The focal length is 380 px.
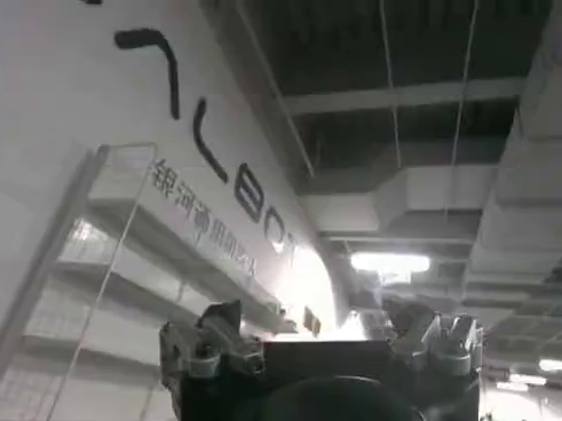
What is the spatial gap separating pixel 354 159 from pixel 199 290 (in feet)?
11.008

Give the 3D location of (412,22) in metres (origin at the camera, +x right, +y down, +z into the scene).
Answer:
(1.393, -1.988, 3.957)

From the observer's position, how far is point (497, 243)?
517.2cm

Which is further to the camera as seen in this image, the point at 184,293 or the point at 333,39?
the point at 333,39

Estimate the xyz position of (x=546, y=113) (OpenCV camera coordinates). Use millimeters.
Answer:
(2239, -815, 3075)

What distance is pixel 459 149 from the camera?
4.801 meters

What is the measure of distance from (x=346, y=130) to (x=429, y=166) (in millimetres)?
1237

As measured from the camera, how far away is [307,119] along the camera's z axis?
5.231 metres

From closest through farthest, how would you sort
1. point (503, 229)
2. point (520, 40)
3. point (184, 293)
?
point (184, 293), point (520, 40), point (503, 229)

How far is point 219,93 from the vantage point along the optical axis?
3.288m

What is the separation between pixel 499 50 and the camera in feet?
11.889

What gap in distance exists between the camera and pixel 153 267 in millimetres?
2374

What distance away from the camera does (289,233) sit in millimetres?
5023

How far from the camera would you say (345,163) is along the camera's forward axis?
17.933 ft

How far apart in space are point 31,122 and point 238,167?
6.833ft

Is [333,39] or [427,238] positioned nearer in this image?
[333,39]

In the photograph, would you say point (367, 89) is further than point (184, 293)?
Yes

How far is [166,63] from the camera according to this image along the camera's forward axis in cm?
259.6

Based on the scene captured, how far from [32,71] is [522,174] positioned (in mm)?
4180

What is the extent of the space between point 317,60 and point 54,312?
3796mm

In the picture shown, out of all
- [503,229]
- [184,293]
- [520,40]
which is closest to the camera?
[184,293]

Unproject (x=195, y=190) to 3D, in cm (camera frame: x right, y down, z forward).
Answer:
(-64.8, -15.1, 291.9)

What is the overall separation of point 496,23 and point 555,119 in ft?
4.395
